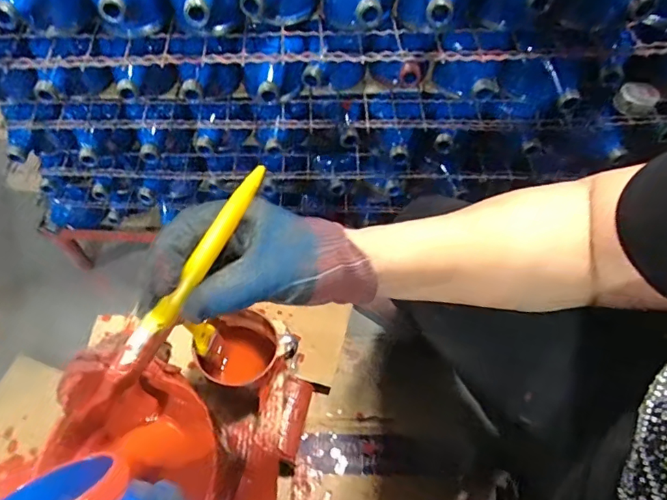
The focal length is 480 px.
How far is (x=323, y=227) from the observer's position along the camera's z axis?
320 mm

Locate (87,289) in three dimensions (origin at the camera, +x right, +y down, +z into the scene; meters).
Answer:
(-0.488, 0.078, 0.926)

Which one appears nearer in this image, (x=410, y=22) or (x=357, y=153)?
(x=410, y=22)

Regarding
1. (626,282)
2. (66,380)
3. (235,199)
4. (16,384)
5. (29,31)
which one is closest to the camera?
(235,199)

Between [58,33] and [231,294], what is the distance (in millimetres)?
455

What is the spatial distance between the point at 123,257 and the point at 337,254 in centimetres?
75.8

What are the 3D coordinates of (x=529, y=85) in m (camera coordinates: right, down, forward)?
(0.245, -0.205, 0.634)

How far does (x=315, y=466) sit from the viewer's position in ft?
2.42

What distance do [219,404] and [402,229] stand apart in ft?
1.10

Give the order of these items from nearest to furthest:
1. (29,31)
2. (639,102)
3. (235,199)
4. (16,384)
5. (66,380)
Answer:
(235,199) < (66,380) < (29,31) < (639,102) < (16,384)

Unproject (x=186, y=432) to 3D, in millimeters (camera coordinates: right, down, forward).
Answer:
(-159, 197, 504)

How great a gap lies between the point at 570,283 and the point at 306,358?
1.740 ft

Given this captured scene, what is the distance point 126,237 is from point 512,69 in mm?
673

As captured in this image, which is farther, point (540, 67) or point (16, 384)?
point (16, 384)

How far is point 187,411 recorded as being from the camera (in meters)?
0.51

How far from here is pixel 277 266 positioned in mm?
293

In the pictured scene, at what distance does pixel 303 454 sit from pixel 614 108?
648mm

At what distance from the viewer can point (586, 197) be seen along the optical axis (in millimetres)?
389

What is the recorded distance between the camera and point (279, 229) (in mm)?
305

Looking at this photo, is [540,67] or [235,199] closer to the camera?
[235,199]

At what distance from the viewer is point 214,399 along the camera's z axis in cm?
56.2

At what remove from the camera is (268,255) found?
29.4 cm

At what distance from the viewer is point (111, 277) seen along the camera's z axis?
0.93m
